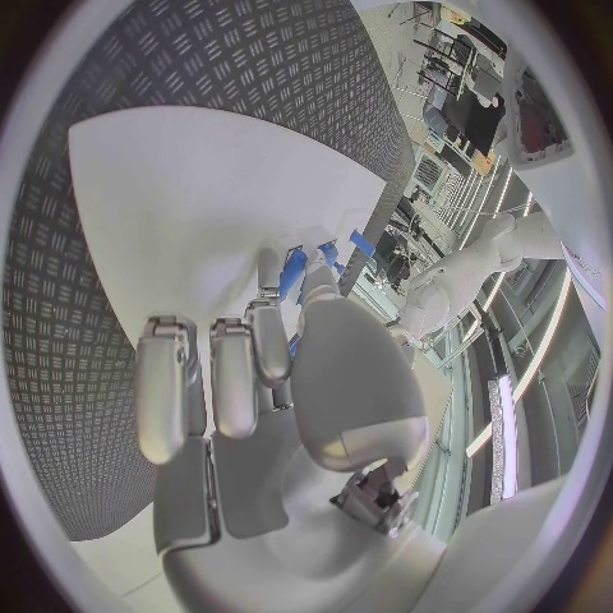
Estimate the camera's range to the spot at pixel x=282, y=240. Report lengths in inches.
5.4 in or so.
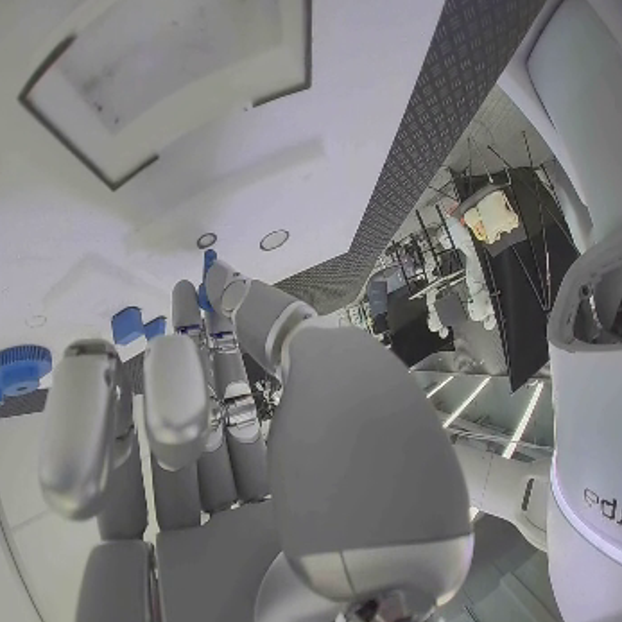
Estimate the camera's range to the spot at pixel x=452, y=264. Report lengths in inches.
94.4 in or so.
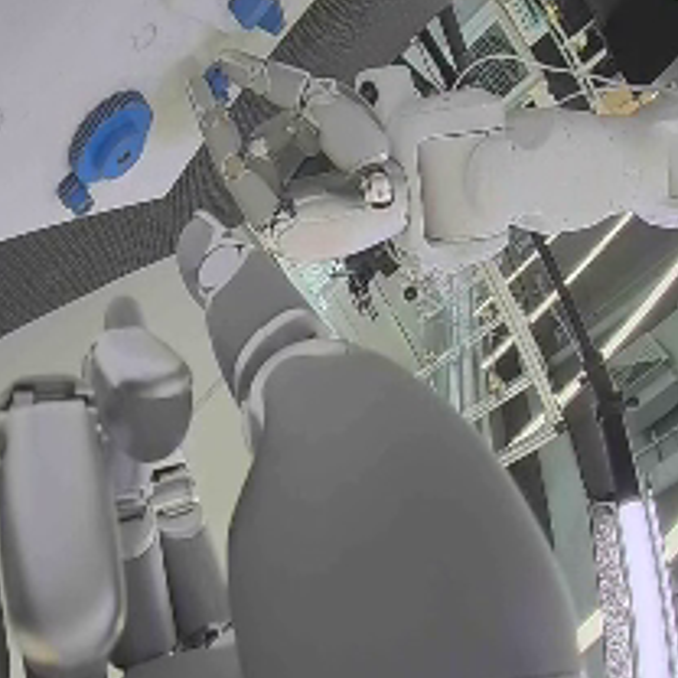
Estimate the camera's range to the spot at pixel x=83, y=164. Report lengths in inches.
9.4 in or so.
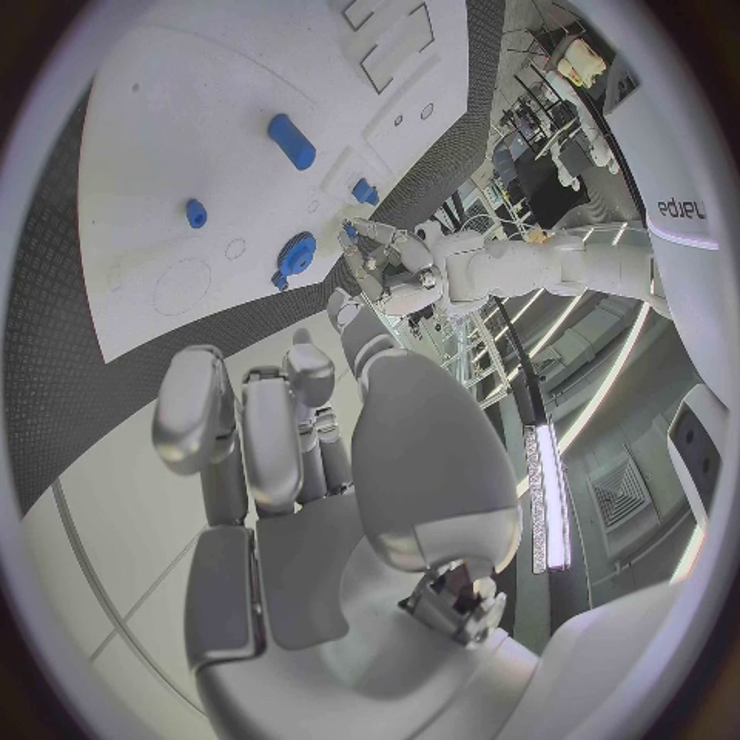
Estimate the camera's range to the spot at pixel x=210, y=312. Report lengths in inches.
8.6 in or so.
